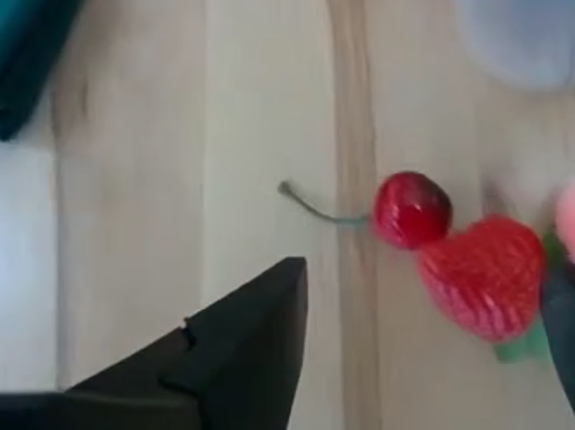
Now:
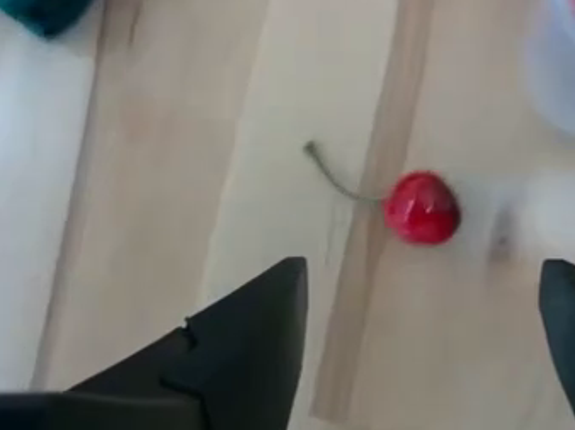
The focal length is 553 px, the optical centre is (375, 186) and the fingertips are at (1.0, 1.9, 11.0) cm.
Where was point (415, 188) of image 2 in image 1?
[396, 192]
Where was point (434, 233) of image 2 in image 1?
[430, 230]
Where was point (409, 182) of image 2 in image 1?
[388, 188]
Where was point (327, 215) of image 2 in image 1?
[314, 245]
